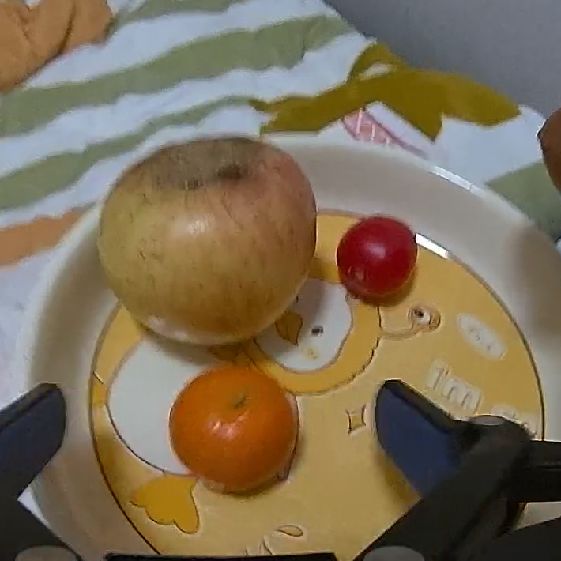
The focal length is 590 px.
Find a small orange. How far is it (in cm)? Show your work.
Position in the image: (231, 423)
Edges: (169, 429), (297, 429)
Size in pixels = 297 - 169 = 128 px
Actual size: about 3.8 cm
Distance from the camera = focal length * actual size / size in pixels = 590 * 3.8 / 128 = 17.5 cm
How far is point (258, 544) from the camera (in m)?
0.165
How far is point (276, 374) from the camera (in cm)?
20.4
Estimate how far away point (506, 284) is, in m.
0.218
